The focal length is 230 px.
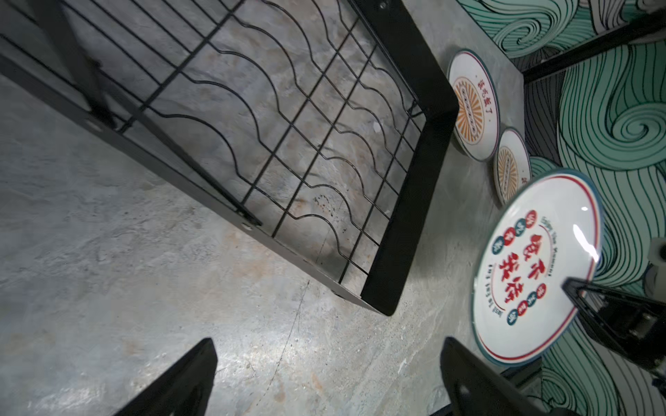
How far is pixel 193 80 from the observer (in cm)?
19.4

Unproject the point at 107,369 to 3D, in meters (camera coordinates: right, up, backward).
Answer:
(-0.156, -0.102, -0.164)

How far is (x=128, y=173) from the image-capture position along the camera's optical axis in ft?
0.57

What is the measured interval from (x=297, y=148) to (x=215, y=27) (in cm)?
11.7

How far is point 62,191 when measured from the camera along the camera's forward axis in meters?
0.16

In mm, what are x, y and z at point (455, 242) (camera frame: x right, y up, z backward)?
(229, -49, -421)

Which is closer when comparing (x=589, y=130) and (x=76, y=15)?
(x=76, y=15)

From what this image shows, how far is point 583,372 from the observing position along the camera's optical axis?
0.56 meters

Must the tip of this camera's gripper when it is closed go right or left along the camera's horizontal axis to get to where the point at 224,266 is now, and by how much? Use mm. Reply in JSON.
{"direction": "left", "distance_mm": 92}

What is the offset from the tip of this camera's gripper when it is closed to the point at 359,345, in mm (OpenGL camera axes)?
(40, -102, -196)

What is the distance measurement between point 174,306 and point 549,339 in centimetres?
39.4

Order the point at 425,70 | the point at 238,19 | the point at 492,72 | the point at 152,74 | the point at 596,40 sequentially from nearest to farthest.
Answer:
1. the point at 152,74
2. the point at 238,19
3. the point at 425,70
4. the point at 492,72
5. the point at 596,40

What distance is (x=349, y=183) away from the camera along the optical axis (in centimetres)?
28.2

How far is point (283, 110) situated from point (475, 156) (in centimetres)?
39.6

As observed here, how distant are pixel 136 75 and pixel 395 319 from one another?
0.37 metres

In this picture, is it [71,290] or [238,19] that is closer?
[71,290]

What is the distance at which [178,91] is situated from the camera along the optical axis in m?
0.19

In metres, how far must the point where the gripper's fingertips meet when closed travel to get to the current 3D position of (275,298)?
0.15

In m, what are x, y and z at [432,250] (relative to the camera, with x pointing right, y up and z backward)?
(0.169, -0.057, -0.382)

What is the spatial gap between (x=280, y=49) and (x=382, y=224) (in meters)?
0.22

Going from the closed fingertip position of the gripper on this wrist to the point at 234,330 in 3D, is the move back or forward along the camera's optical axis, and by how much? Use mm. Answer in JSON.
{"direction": "forward", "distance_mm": 117}

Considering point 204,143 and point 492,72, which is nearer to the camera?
point 204,143

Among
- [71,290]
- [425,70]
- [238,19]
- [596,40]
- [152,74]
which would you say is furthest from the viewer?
[596,40]

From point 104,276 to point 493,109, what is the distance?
0.65 m

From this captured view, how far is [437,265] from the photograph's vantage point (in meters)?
0.39

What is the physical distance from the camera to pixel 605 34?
568mm

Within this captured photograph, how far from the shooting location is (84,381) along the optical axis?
158mm
